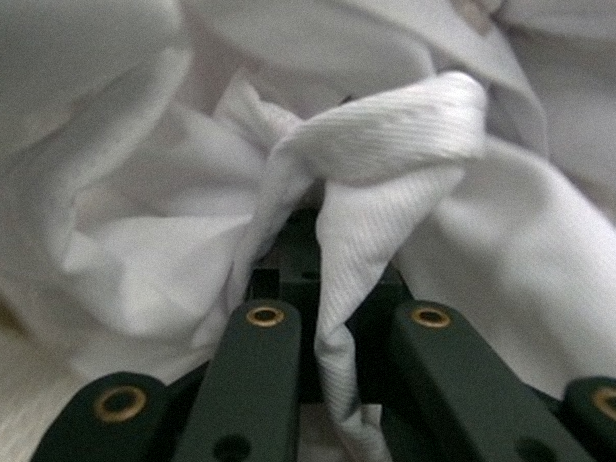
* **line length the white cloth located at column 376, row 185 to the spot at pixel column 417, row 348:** 1.1 inches
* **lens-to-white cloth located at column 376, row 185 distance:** 3.2 inches
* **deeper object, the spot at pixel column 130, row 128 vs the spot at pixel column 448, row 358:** the spot at pixel column 130, row 128
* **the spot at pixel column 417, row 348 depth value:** 2.7 inches
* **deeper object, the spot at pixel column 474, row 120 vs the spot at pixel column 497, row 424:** the spot at pixel column 474, row 120
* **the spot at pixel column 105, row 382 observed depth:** 2.4 inches
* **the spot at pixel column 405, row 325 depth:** 2.9 inches
